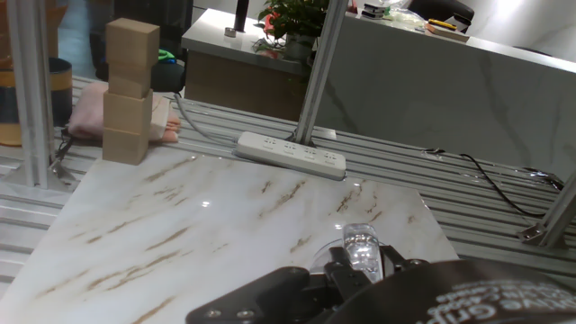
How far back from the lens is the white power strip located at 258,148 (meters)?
About 0.805 m
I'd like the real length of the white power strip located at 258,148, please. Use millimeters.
About 218 mm
